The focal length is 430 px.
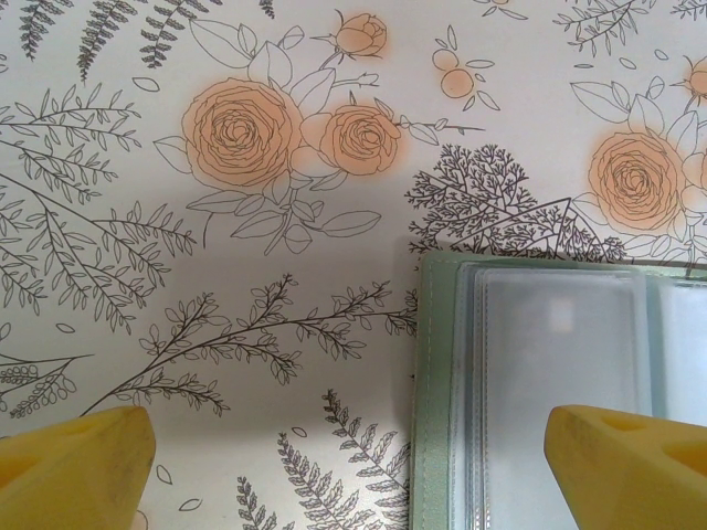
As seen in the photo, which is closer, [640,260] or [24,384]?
[24,384]

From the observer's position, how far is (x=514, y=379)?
13.8 centimetres

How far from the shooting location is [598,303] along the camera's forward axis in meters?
0.145

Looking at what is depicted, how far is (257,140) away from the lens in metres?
0.148

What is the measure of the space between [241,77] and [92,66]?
0.050 metres

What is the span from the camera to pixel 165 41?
148 mm

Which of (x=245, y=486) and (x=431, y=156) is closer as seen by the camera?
(x=245, y=486)

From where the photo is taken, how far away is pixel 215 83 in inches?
5.84

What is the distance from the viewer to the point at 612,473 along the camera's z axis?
77mm

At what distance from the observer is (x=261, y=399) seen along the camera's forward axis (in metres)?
0.137

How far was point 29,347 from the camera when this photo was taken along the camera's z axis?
0.431ft

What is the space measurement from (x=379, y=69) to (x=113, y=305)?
4.79 inches

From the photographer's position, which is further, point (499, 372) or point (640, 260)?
point (640, 260)

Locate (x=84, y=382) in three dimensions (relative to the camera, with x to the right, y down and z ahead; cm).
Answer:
(-8.5, 3.6, 13.2)

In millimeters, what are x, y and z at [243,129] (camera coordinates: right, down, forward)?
(-39, -47, 147)

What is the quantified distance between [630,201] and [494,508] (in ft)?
0.395

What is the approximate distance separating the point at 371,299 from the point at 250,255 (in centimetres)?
4.3
